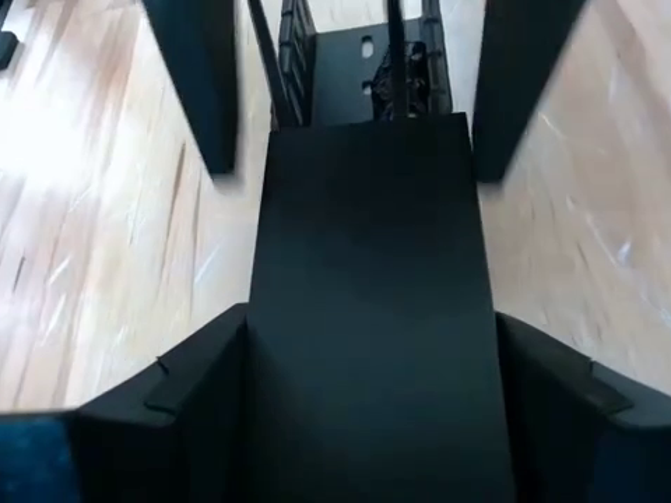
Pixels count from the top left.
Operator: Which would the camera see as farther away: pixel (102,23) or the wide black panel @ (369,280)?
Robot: Looks like pixel (102,23).
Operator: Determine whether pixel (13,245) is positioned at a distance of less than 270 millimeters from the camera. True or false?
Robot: True.
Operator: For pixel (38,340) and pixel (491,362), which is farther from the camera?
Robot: Pixel (38,340), by depth.
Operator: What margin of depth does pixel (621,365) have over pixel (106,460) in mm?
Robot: My estimate is 77 millimeters.
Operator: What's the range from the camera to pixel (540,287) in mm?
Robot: Approximately 129 millimeters.
